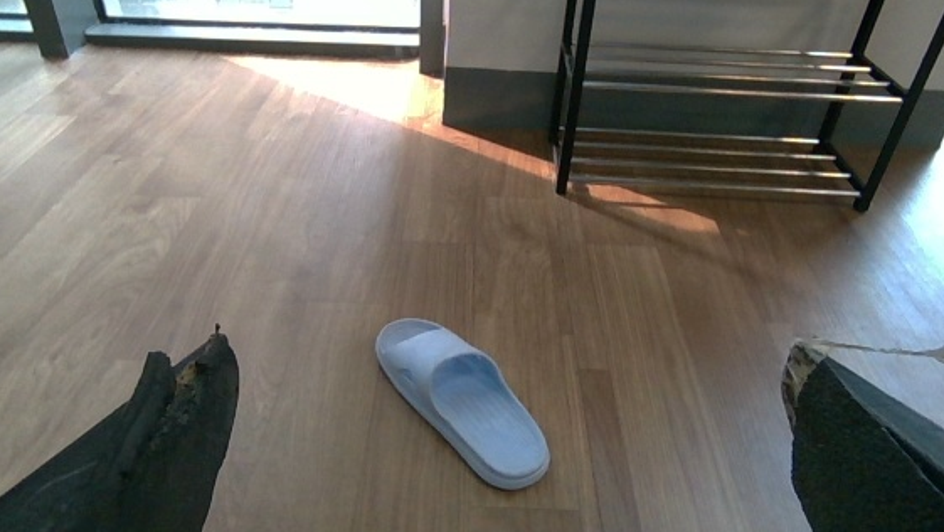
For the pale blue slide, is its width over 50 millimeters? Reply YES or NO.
YES.
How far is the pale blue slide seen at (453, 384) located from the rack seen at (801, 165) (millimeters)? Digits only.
849
